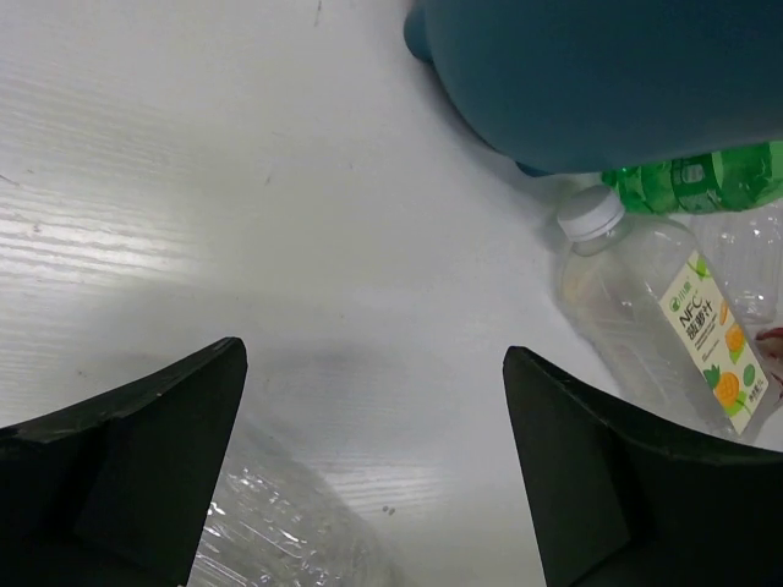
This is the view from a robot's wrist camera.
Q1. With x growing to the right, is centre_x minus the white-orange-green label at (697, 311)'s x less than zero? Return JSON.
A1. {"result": "yes"}

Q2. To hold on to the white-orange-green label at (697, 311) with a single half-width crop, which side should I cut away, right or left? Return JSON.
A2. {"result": "left"}

